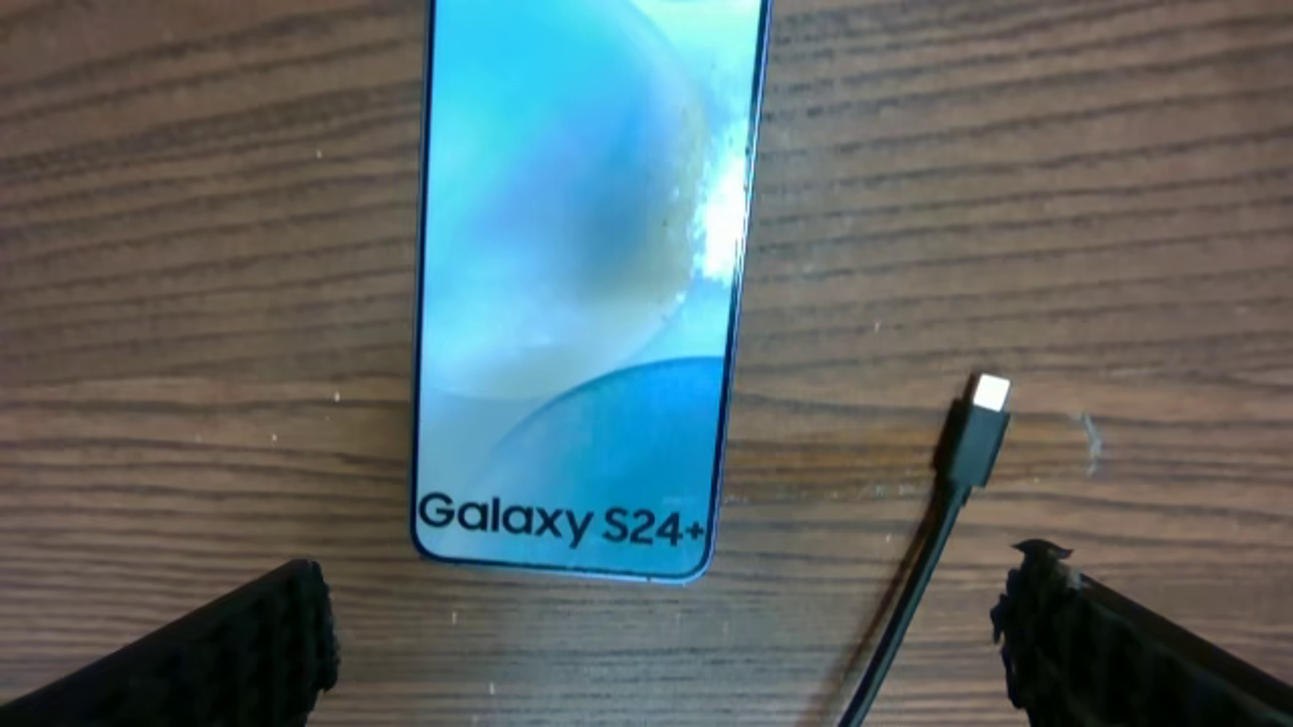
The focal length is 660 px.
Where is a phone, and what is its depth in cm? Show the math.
Position in the image: (586, 283)
Edge pixels: (419, 270), (740, 293)
Apparent size = √((740 − 419)² + (293 − 270)²) = 322 px
True size ≈ 7.3 cm
Depth = focal length × true size / apparent size = 660 × 7.3 / 322 = 15.0 cm
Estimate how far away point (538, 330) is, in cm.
15.1
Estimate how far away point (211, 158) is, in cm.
15.3
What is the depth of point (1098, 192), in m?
0.16
